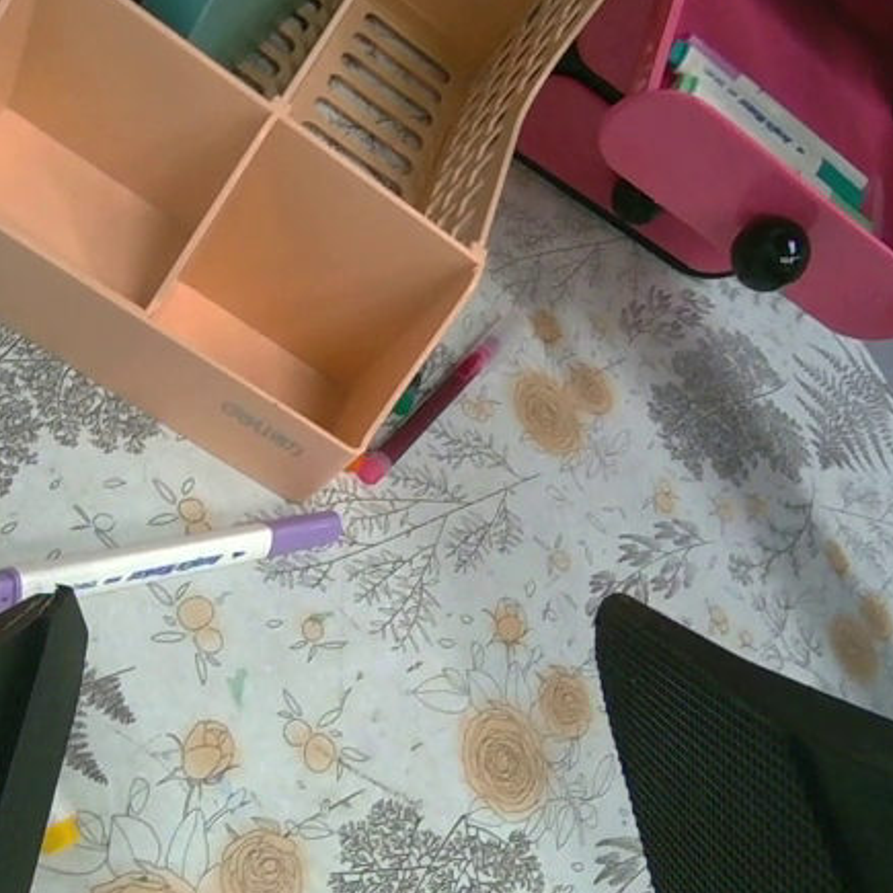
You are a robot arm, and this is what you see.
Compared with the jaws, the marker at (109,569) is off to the left.
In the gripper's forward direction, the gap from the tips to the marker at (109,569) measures 7cm.
